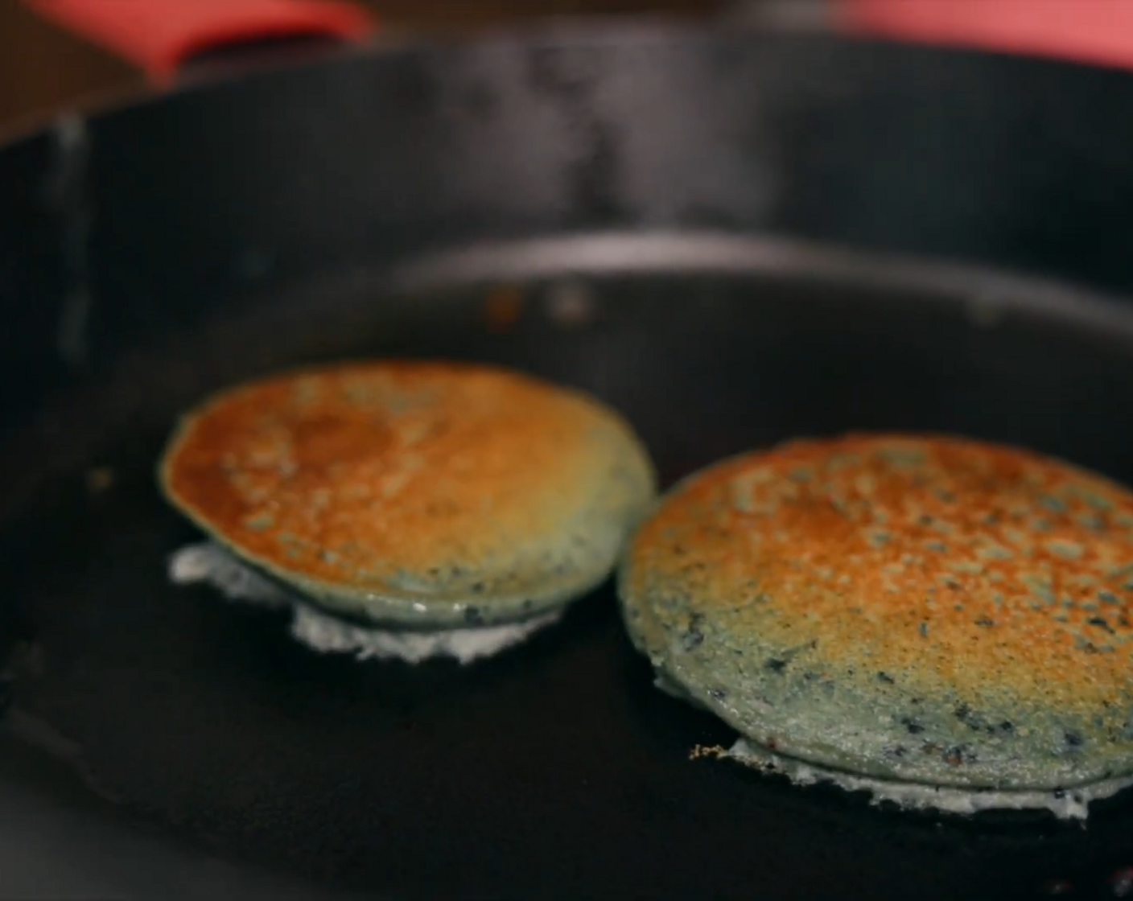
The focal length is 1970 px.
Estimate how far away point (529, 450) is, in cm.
38.6
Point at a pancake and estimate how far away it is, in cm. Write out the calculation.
Pixel: (407, 494)
Edge pixels: (162, 487), (652, 498)
Apparent span = sqrt((652 - 162)^2 + (498 - 487)^2) = 490 px
Physical span: about 9.3 cm
Depth = focal length * physical span / apparent span = 1970 * 9.3 / 490 = 37.4 cm
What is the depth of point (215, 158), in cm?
45.5
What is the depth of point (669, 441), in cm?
41.7
